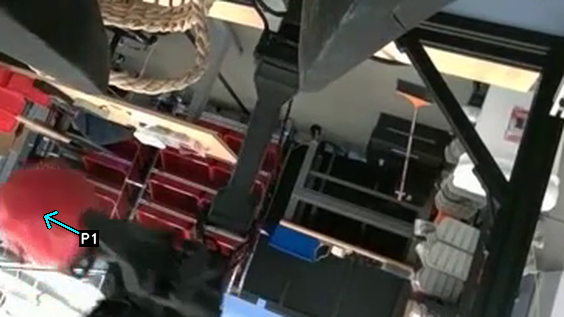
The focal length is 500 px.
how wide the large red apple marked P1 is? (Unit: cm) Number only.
8.1
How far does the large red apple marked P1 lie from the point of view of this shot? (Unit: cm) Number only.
38.0
